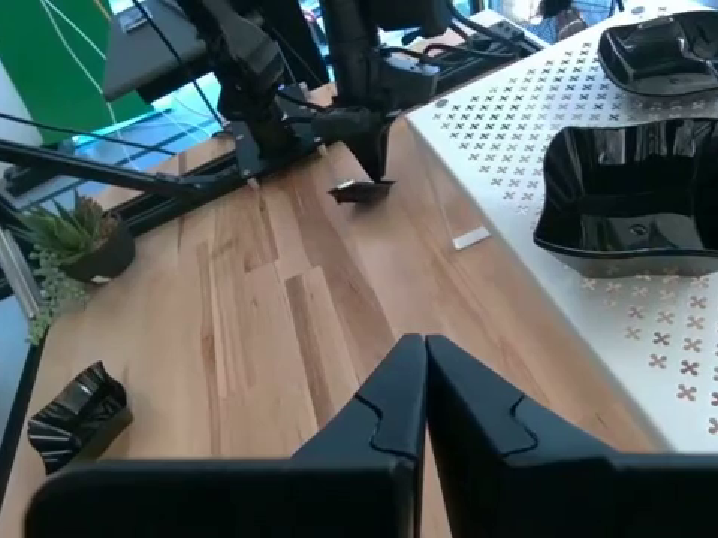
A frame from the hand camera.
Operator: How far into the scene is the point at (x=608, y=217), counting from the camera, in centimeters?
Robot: 24.2
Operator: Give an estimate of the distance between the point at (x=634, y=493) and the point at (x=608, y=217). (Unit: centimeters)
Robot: 23.8
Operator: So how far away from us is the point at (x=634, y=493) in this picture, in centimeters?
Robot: 3.4
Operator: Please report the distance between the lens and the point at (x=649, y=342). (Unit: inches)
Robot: 7.8
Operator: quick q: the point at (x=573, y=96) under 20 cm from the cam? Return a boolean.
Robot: False
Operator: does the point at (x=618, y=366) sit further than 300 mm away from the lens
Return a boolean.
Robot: False
